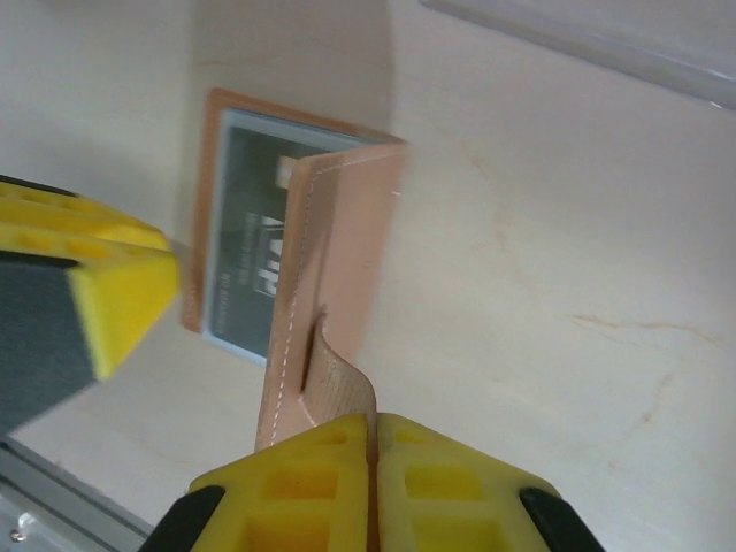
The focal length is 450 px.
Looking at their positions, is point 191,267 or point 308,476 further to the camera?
point 191,267

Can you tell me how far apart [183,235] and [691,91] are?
0.188 meters

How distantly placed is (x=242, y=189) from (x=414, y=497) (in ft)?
0.466

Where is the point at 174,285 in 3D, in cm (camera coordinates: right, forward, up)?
(-6.3, 14.8, -0.3)

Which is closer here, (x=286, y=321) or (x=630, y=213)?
(x=286, y=321)

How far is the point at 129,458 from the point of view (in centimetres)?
25.0

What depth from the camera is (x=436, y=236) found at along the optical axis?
0.162m

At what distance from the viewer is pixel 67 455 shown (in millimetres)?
268

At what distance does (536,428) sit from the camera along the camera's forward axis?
0.170m

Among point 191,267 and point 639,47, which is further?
point 191,267

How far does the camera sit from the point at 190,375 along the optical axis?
0.218 metres

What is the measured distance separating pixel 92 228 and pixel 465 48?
13.2 cm

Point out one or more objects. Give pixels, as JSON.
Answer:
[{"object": "card holder", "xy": [334, 265]}]

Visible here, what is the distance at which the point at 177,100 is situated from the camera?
179 millimetres

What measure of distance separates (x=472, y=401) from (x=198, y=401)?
0.132m

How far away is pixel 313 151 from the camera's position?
167 millimetres

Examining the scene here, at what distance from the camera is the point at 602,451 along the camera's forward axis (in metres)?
0.164

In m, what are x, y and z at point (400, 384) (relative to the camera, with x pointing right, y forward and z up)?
(0.014, 0.183, -0.044)
